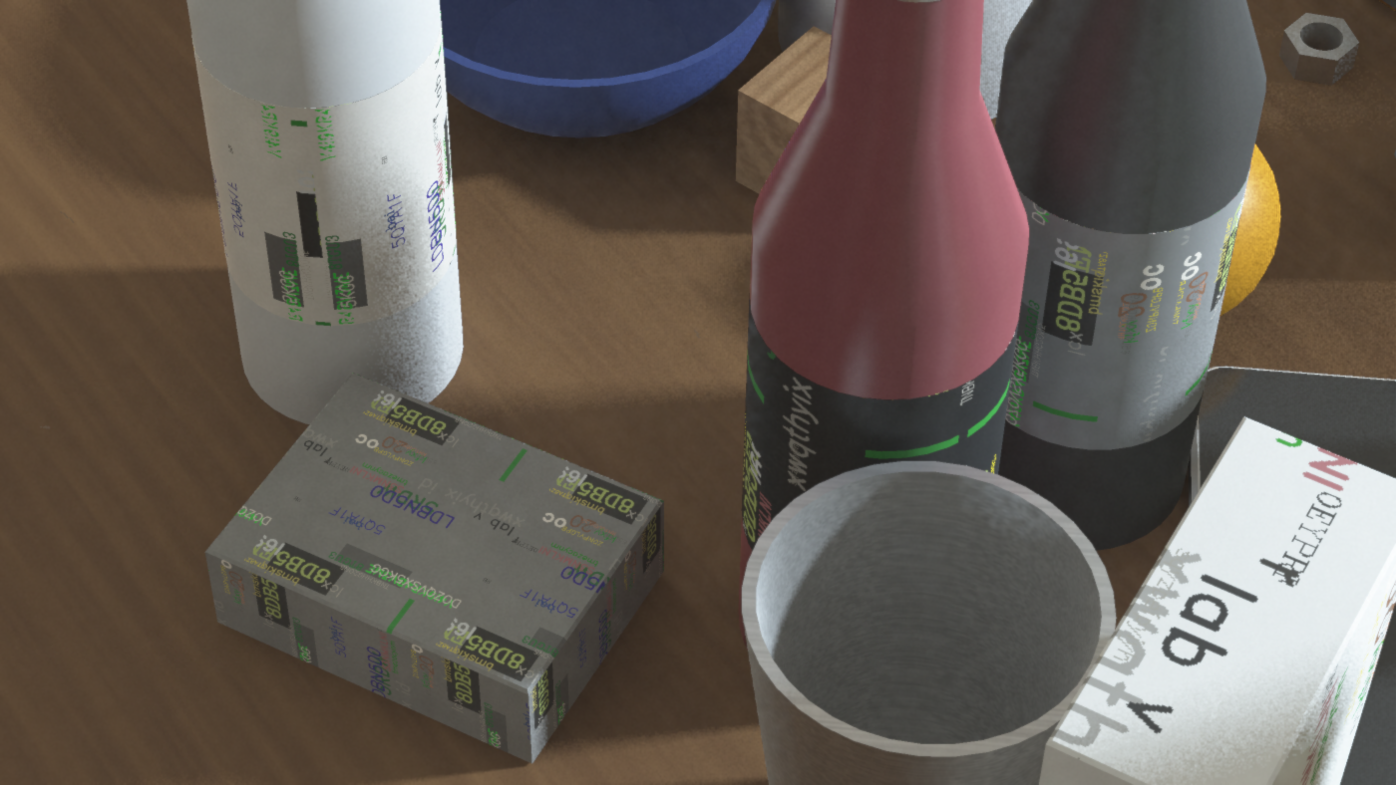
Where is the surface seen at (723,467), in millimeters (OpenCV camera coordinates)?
(7, 20, 773)

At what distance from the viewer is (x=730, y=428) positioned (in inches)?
30.78

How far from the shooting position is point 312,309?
29.38 inches

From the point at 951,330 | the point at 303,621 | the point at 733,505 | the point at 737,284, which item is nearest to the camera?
the point at 951,330

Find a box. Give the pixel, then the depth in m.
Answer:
(439, 564), 0.712 m

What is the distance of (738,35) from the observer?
0.818 meters

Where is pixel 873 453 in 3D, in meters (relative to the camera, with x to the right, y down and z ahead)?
(0.039, 0.014, 0.648)

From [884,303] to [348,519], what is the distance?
17.1 centimetres

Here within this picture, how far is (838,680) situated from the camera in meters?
0.678

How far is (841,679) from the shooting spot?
26.71 inches

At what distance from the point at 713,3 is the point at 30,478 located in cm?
25.1

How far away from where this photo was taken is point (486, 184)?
843 mm

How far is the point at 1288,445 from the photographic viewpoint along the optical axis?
56.1 cm

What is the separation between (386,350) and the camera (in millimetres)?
762

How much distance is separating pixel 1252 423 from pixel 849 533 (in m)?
0.114

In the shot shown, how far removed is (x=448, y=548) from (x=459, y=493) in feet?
0.057

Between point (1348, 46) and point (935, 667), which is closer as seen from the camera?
point (935, 667)

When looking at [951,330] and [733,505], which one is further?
[733,505]
